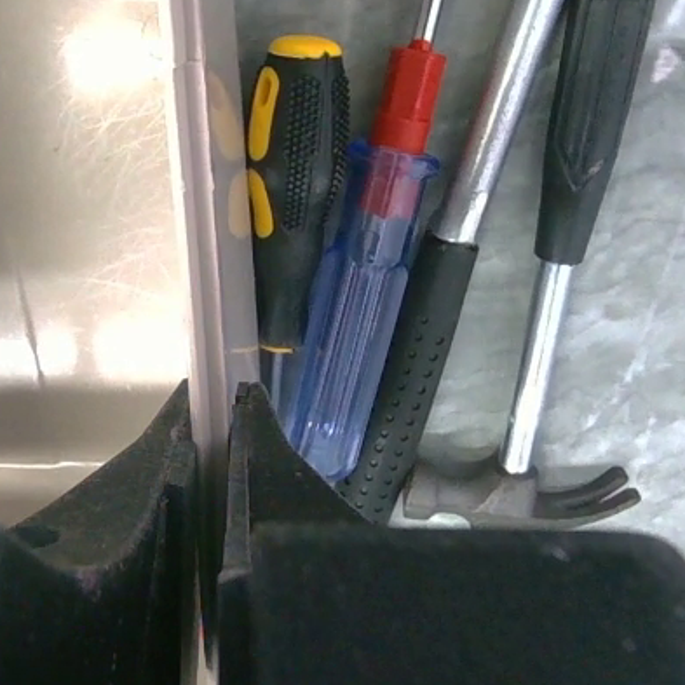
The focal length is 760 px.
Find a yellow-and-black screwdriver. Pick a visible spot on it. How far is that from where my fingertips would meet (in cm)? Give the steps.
Where the fingertips would meet: pixel (223, 397), depth ≈ 14.9 cm
Yellow-and-black screwdriver: pixel (302, 96), depth ≈ 18.3 cm
Ahead = object depth - fingertip depth = 18.3 - 14.9 = 3.4 cm
Right of the fingertips ≈ 1.8 cm
Down from the fingertips ≈ -6.8 cm
Distance = √(ahead² + right² + down²) = √(3.4² + 1.8² + (-6.8)²) = 7.8 cm
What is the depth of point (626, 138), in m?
0.194
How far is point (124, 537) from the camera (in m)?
0.073
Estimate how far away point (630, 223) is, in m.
0.202
